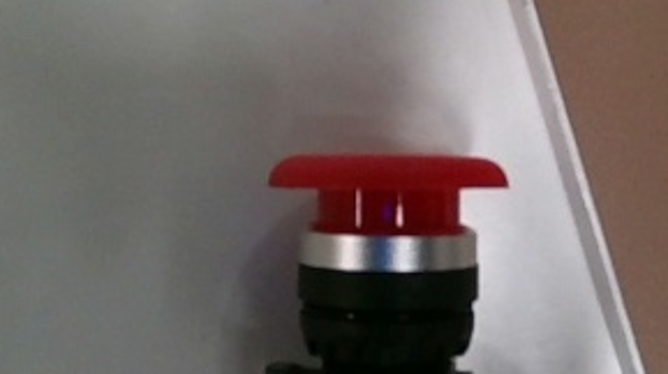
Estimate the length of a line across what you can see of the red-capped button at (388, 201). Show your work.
Real size ≈ 1.2 cm
Opposite edges: (388, 155), (388, 234)
Size in pixels = 234 - 155 = 79 px
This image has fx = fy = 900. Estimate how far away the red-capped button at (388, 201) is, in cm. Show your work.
Distance = focal length × real size / size in pixels = 900 × 1.2 / 79 = 13.7 cm
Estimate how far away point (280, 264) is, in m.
0.17
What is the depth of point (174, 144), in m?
0.16
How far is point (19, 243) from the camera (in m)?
0.16
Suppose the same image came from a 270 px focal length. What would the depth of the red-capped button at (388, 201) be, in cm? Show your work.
Distance = focal length × real size / size in pixels = 270 × 1.2 / 79 = 4.1 cm
